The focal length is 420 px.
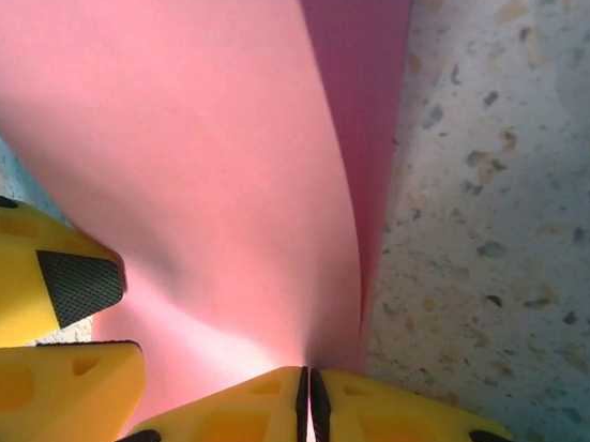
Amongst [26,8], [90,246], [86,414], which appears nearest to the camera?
[86,414]

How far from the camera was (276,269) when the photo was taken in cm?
8.7

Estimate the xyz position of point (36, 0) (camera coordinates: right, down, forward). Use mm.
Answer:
(-61, -52, 102)

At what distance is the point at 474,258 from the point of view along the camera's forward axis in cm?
6.1

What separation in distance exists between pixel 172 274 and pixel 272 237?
4.0 centimetres

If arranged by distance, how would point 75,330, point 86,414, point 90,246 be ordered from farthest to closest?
point 75,330, point 90,246, point 86,414

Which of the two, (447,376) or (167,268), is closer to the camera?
(447,376)

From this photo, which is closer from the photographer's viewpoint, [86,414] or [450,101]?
[450,101]

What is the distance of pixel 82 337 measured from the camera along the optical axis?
0.537 feet

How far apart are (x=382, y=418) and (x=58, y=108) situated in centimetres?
11.0

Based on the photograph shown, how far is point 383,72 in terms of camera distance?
0.06 m

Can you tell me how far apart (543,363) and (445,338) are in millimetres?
14

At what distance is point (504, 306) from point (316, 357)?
0.140 ft

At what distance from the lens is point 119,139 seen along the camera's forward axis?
0.10 meters

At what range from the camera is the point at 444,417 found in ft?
0.21

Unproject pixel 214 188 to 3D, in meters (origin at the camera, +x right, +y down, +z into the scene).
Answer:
(-0.017, -0.007, 0.089)

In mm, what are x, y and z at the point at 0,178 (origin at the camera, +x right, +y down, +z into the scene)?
(-107, -16, 155)

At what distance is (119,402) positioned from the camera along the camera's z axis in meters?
0.09

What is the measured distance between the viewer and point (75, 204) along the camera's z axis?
128mm

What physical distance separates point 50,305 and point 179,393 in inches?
1.86

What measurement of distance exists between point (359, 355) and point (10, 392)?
6.7 cm

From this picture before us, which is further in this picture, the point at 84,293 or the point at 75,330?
the point at 75,330

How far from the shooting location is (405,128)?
6.0 centimetres
